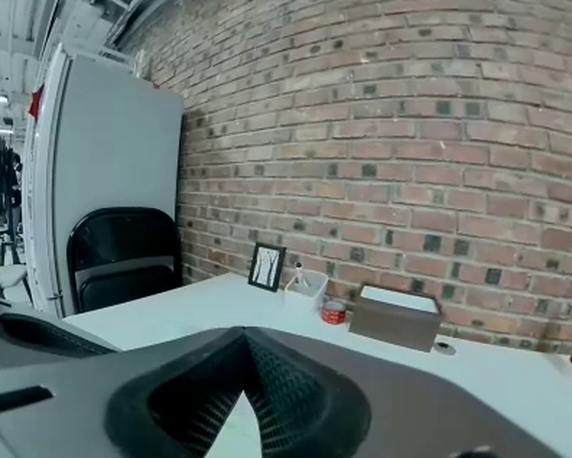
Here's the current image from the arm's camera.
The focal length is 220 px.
The depth of pixel column 110, row 315 is 40.8 centimeters.
Pixel column 408, row 210 has a depth from the camera of 54.8 centimeters.
The actual distance between pixel column 410, row 64 and pixel column 425, row 272 is close to 56.4 centimeters.
From the lens, pixel column 169, row 169 is about 82.6 centimeters away.
Between pixel column 137, row 187 and pixel column 410, row 64, the object deeper in the scene is pixel column 137, row 187.
The distance between the camera and pixel column 445, row 205 comes out to 50.3 centimeters.
Seen from the camera, pixel column 425, row 272 lies at a depth of 53.6 centimeters.
